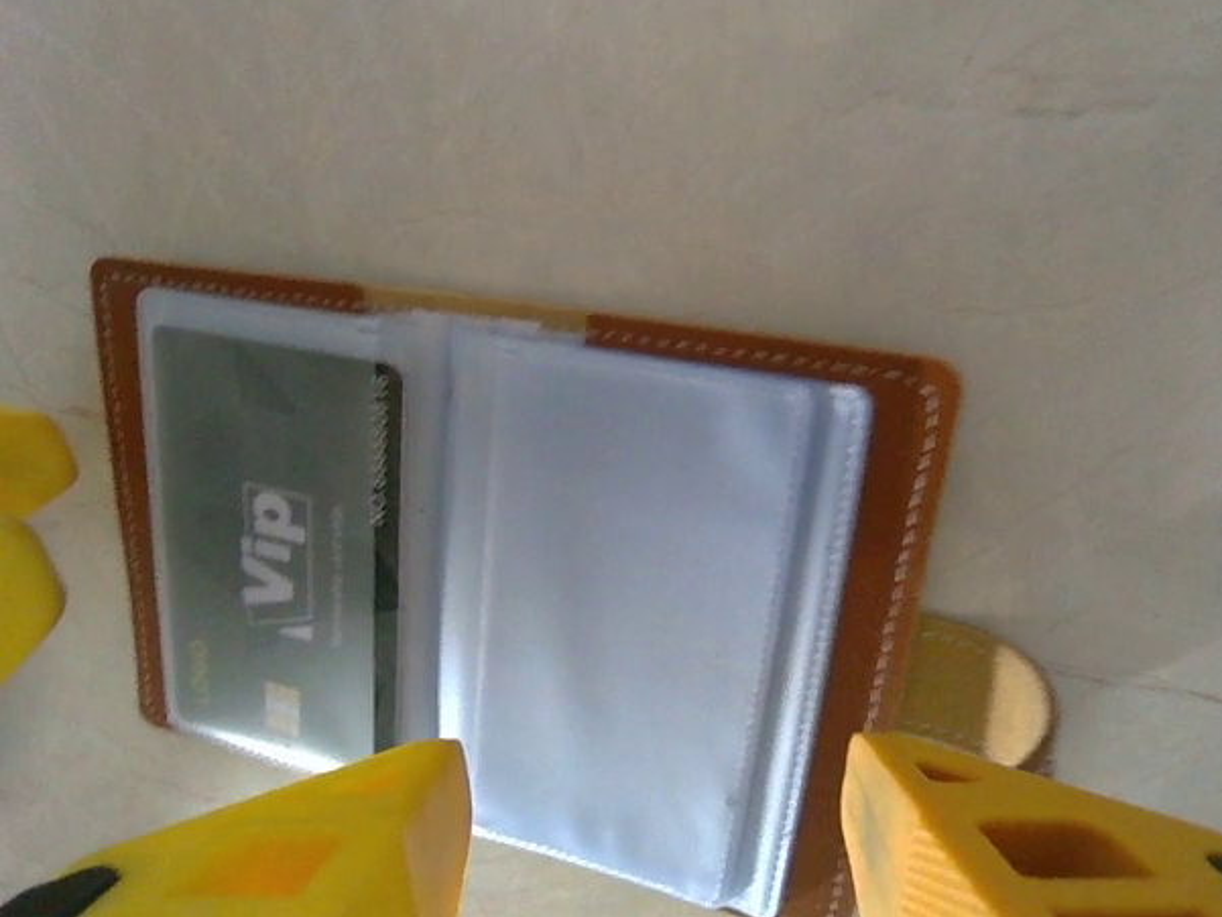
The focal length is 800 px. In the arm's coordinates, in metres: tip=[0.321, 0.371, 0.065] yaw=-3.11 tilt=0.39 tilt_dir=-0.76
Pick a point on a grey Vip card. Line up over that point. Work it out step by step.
Grey Vip card: at (265, 539)
Where the gripper would land: (721, 651)
Gap right in the image ~ -0.089 m
Gap up in the image ~ 0.014 m
Image right, in the arm's axes = (cos(yaw), sin(yaw)) = (cos(-3.11), sin(-3.11)) = (-1.000, -0.032)
Image up, in the arm's axes = (-sin(yaw), cos(yaw)) = (0.032, -1.000)
Move = gap right * image right + gap up * image up = -0.089 * (-1.000, -0.032) + 0.014 * (0.032, -1.000) = (0.089, -0.011) m
Goal = tip + move = (0.321, 0.371) + (0.089, -0.011) = (0.410, 0.360) m
Distance to move = sqrt(0.089**2 + (-0.011)**2) = 0.090 m
Lined up before the move (within 0.02 m)? 0.090 >= 0.02, so no
